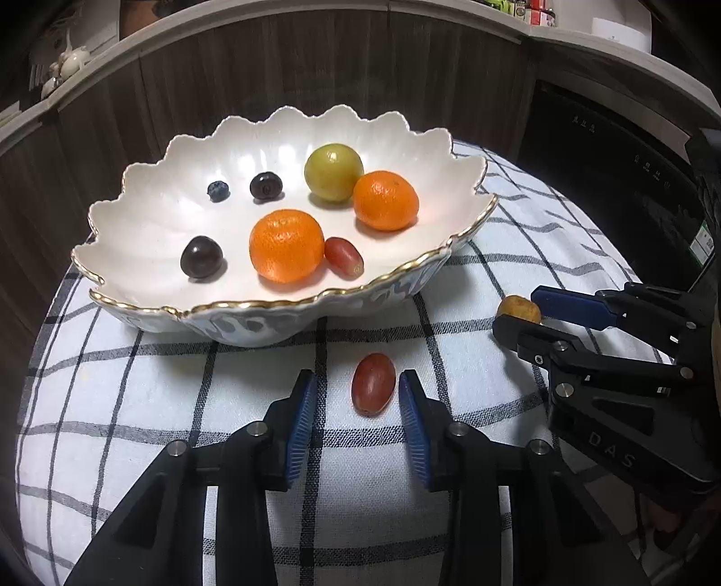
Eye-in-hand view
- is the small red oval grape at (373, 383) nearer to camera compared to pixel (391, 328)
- Yes
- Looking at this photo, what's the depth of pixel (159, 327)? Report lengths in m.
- 0.094 m
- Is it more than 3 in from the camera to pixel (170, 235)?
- Yes
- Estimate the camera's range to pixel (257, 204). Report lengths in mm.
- 220 mm
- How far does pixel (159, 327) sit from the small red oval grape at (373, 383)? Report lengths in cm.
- 9.6 cm
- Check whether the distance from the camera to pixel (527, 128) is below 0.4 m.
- No
